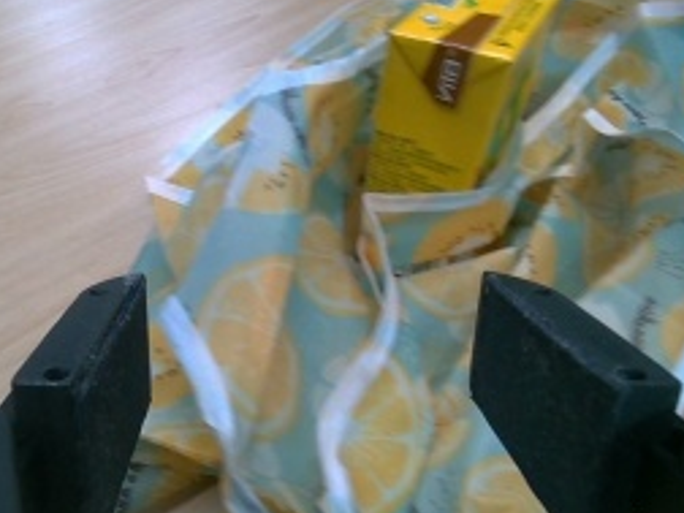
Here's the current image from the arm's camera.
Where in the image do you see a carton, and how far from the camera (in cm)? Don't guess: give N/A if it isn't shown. (x=462, y=80), 19.8 cm
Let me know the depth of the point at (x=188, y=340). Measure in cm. 15.3 cm
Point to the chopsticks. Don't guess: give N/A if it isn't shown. N/A
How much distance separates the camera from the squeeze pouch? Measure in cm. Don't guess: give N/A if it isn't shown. N/A
